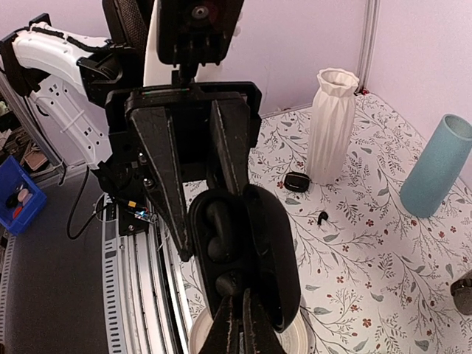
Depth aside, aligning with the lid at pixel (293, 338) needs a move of 88 millimetres to the right and 283 millimetres down.
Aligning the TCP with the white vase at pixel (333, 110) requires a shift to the right.
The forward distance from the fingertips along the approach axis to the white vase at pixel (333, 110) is 326 millimetres.
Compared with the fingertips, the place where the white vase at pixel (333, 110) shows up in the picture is higher.
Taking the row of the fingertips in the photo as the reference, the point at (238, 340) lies below it.
